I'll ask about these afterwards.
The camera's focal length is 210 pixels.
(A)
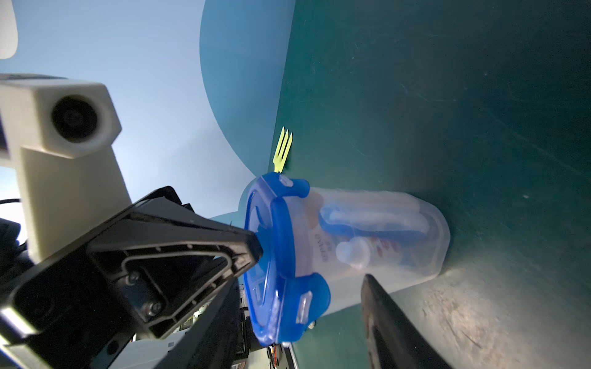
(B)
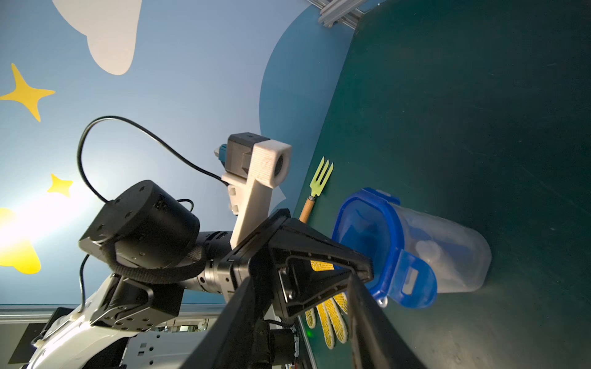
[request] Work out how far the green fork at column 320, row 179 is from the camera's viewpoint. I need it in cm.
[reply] Around 55.8 cm
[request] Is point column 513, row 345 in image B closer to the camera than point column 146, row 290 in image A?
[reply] No
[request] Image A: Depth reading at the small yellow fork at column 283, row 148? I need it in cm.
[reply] Around 49.7 cm
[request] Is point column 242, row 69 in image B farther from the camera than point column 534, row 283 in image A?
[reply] Yes
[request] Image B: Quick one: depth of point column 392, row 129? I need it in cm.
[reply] Around 36.9 cm
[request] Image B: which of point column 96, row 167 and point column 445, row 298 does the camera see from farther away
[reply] Point column 96, row 167
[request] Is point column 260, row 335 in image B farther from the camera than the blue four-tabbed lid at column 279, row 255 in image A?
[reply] Yes
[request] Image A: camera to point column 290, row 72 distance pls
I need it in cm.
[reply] Around 48.9 cm
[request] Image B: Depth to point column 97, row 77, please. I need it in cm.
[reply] Around 48.1 cm
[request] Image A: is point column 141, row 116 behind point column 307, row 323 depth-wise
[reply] Yes
